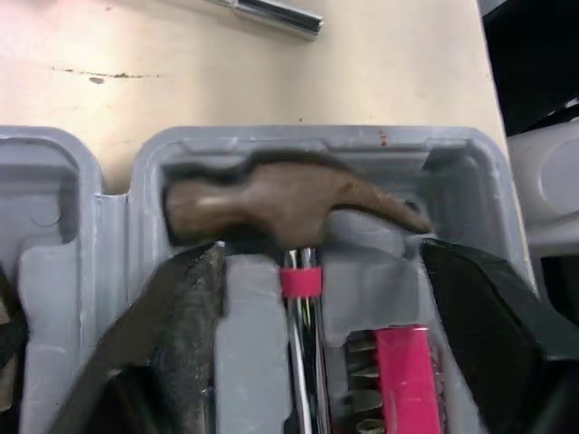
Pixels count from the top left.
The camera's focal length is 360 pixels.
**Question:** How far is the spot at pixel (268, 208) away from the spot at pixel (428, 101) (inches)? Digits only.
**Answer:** 3

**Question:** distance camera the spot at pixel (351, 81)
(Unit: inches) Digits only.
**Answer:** 6

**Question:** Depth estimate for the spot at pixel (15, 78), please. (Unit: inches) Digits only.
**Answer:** 5

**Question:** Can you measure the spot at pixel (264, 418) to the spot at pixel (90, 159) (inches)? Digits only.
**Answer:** 3

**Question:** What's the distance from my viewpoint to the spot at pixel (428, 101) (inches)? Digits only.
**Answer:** 6

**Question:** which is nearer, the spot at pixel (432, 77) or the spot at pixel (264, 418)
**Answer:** spot at pixel (264, 418)

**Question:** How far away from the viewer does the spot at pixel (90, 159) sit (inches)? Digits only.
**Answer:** 4

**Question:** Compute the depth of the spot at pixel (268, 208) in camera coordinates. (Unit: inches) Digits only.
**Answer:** 4

